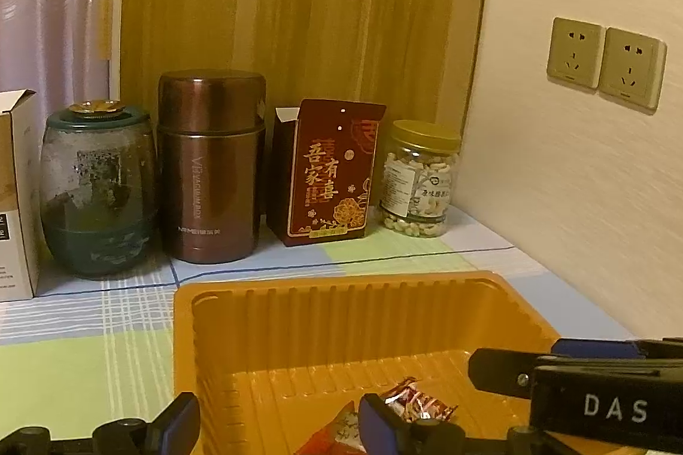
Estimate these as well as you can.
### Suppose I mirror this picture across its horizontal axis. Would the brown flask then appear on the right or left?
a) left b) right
a

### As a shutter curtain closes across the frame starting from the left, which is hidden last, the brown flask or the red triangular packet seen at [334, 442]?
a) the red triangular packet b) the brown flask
a

